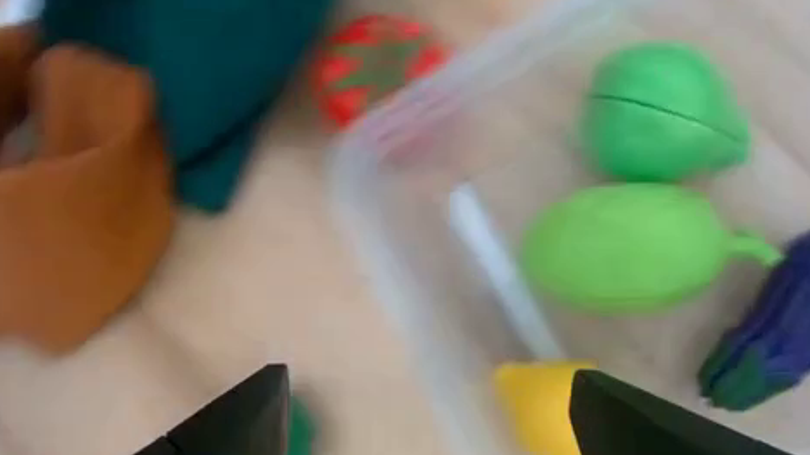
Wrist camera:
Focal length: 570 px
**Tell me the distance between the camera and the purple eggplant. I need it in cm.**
Maybe 19.0 cm.

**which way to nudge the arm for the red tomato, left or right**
It's left for the red tomato.

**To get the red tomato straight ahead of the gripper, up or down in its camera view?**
Head up to aim at the red tomato.

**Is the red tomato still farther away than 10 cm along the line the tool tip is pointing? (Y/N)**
Y

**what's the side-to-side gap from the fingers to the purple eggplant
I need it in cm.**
It's 13.1 cm to the right.

